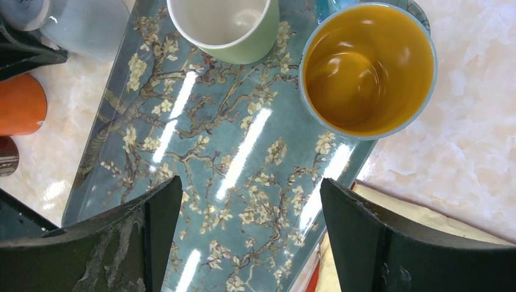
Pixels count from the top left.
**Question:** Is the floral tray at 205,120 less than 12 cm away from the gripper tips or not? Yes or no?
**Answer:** No.

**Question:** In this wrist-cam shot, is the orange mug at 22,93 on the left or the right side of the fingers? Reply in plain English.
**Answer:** My answer: left.

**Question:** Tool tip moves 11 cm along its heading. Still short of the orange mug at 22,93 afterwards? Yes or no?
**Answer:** Yes.

